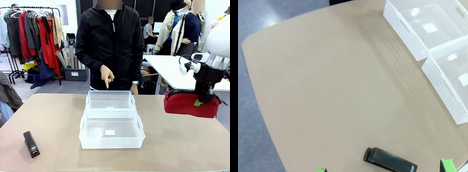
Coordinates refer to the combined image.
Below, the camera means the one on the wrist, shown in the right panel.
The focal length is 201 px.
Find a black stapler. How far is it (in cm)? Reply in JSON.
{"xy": [390, 163], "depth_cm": 41.1}
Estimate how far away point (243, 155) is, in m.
1.221
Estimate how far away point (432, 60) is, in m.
0.481
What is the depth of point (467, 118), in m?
0.465
